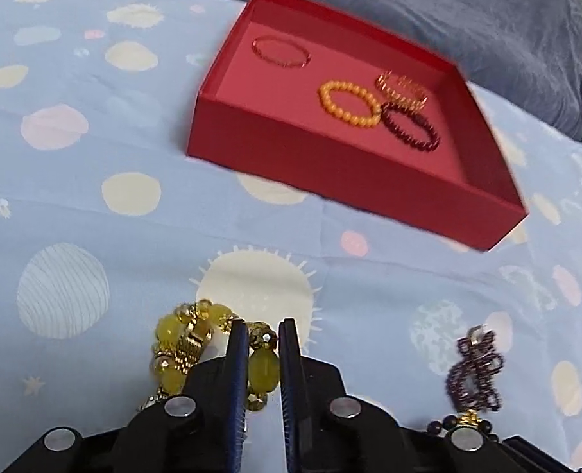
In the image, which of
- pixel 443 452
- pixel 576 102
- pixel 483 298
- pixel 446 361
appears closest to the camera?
pixel 443 452

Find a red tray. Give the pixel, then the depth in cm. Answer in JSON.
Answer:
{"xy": [346, 174], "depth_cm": 24.2}

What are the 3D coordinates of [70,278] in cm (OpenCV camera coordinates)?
(-10.6, 2.1, 17.0)

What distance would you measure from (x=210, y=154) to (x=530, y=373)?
268 millimetres

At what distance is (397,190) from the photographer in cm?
24.8

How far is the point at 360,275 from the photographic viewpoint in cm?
22.0

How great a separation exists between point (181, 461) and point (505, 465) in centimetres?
6.1

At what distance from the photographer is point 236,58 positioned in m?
0.33

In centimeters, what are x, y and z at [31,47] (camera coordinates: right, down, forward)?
(-22.3, -16.5, 26.0)

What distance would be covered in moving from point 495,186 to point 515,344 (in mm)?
130

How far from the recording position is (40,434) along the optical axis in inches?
4.94

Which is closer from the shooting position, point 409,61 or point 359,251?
point 359,251

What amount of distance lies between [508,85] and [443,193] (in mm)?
959

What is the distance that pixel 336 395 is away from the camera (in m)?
0.09

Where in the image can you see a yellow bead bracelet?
(262,369)

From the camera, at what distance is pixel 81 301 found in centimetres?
16.6

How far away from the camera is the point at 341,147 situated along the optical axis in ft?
0.74

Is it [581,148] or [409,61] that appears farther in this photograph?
[581,148]

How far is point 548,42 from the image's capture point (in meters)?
1.05

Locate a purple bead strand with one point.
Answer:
(477, 369)
